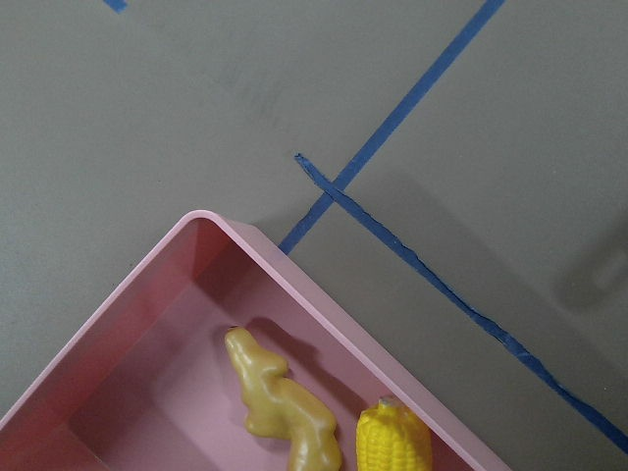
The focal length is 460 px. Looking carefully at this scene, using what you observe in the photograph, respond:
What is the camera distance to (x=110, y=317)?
26.0cm

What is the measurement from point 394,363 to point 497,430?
0.303ft

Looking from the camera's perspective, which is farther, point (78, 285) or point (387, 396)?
point (78, 285)

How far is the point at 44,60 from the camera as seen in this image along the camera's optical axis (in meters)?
0.34

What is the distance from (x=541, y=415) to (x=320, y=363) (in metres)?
0.16

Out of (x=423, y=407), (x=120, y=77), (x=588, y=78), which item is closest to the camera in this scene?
(x=423, y=407)

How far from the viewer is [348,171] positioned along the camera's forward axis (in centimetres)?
32.5

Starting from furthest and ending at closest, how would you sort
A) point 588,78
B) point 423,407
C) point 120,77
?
1. point 120,77
2. point 588,78
3. point 423,407

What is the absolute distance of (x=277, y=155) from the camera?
33.0cm

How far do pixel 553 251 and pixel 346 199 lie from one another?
0.15 meters

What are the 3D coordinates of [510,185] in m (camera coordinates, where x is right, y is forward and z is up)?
(0.135, 0.314, 0.036)

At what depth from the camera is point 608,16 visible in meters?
0.30

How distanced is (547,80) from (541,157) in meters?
0.05

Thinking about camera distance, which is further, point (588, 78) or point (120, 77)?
point (120, 77)

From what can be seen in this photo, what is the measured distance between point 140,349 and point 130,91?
0.19 metres

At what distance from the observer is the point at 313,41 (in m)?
0.32

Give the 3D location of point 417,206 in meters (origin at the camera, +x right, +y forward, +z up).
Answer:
(0.072, 0.321, 0.022)

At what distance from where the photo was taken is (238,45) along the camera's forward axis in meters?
0.33

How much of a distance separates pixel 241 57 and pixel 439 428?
27.3cm

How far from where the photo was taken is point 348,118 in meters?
0.32

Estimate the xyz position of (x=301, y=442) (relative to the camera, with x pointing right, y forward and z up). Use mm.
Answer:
(-8, 304, -136)

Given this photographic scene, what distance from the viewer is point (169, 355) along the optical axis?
0.34 meters

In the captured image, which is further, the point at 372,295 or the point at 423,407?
the point at 372,295
